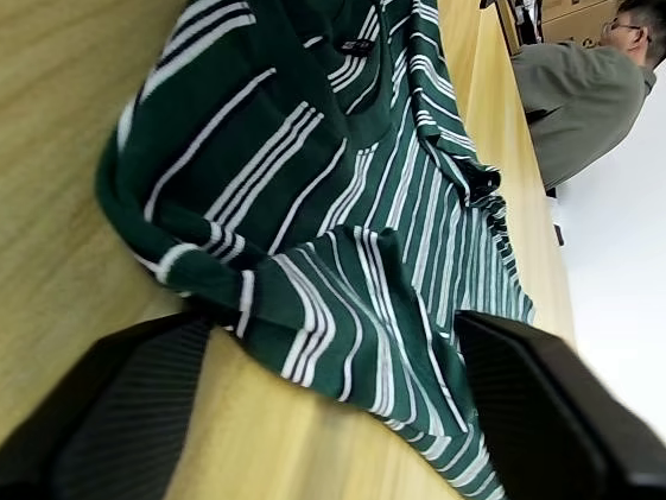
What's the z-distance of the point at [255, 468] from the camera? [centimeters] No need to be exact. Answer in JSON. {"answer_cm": 10}
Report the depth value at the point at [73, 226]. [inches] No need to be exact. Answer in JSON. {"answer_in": 3}
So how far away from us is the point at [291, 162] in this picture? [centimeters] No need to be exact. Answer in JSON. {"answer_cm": 14}
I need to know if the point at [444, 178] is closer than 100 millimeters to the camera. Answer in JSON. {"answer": false}
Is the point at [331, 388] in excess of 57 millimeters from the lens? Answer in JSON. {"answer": true}
